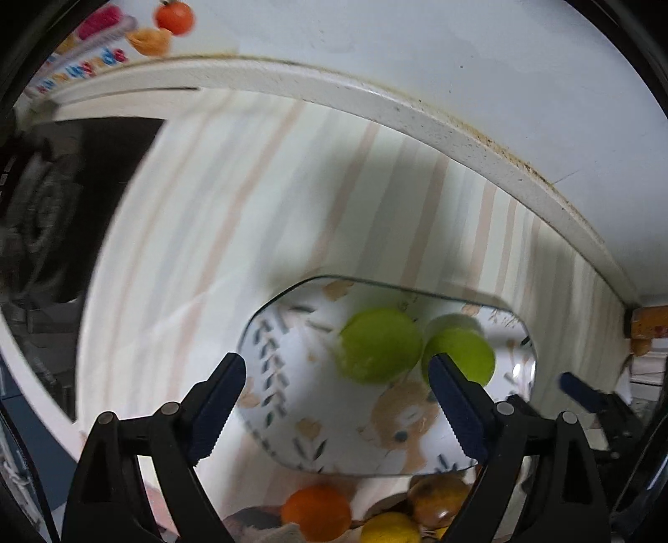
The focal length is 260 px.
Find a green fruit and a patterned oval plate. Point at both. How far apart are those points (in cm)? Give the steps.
Green fruit: at (381, 342), depth ≈ 15.2 cm
Patterned oval plate: at (318, 421), depth ≈ 18.9 cm
Difference in the image plane ≈ 8.8 cm
Depth difference = 18.9 - 15.2 = 3.7 cm
Straight-line distance = sqrt(difference in the image plane^2 + depth difference^2) = sqrt(8.8^2 + 3.7^2) = 9.5 cm
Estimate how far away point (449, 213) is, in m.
0.226
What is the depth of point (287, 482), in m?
0.187
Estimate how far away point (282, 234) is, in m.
0.208
